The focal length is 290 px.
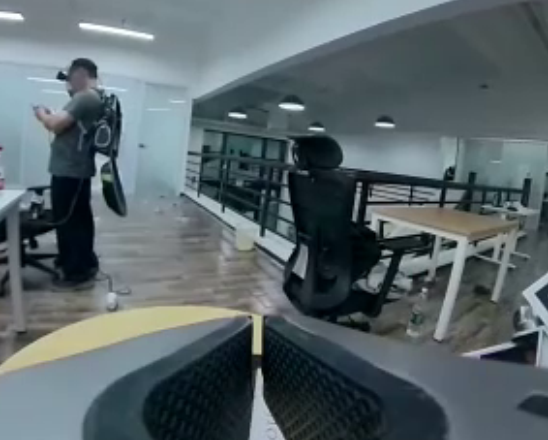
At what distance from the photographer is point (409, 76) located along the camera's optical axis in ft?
16.979

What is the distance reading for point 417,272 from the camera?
2.903 meters

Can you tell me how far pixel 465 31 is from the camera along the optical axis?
3.730 m

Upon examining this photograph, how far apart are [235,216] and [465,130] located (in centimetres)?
520.5

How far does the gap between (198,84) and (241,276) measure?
180.48 inches

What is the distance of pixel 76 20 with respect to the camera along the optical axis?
13.390 feet

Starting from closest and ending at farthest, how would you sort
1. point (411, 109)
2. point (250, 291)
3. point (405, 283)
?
point (405, 283)
point (250, 291)
point (411, 109)

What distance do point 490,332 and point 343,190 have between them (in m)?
1.834

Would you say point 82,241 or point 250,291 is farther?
point 250,291

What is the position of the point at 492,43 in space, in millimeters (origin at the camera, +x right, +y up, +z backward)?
(3816, 2854, -3815)

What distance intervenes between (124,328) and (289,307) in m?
1.715

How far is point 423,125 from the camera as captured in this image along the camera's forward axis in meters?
5.877

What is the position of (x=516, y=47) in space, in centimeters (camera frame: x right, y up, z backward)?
(424.5, 278.0, -370.9)

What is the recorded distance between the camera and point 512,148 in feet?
19.305

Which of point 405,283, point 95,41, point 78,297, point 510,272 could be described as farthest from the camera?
point 95,41

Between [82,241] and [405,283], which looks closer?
[405,283]

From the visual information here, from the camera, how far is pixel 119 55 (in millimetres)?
4723

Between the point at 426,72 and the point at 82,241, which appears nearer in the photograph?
the point at 82,241

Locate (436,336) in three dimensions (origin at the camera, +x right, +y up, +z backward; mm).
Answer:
(1108, -819, -1863)

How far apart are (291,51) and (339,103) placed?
3797mm

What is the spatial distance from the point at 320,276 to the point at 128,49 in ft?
19.088

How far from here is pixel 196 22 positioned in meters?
4.874

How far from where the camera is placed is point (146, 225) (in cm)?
365.5
